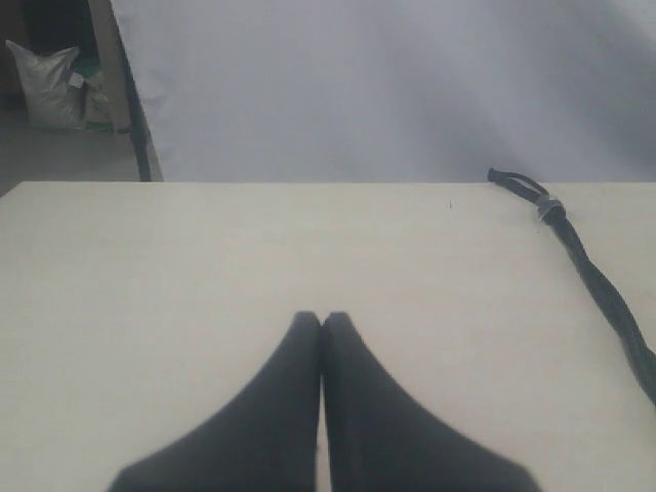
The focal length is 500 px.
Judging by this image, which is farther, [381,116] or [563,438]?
[381,116]

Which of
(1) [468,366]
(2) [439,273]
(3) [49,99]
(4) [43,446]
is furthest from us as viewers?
(3) [49,99]

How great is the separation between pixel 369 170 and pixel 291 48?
266 mm

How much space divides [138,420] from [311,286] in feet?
0.643

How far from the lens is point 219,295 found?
1.549 feet

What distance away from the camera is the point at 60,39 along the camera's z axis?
2.875 m

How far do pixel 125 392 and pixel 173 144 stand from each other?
2.223ft

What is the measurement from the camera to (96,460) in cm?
31.4

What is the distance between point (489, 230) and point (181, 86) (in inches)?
24.08

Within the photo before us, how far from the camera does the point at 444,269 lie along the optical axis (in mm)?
517

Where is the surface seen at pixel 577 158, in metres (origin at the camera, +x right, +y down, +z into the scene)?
(0.478, -0.123, 0.968)

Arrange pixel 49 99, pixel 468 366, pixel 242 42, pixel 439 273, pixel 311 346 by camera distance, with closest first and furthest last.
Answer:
1. pixel 311 346
2. pixel 468 366
3. pixel 439 273
4. pixel 242 42
5. pixel 49 99

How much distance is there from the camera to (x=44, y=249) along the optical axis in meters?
0.545

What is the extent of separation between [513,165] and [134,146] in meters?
0.726

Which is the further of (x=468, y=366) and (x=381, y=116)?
(x=381, y=116)

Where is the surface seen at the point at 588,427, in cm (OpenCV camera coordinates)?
(17.3, 13.5, 33.6)

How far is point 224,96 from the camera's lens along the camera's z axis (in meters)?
0.923

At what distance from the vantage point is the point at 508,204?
0.665 m

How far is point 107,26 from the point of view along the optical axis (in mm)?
898

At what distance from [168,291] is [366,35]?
601 millimetres

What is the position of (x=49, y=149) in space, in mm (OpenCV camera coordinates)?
(-1374, -367, 2529)

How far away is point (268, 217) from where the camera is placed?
62.4cm

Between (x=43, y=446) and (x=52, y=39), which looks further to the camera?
(x=52, y=39)
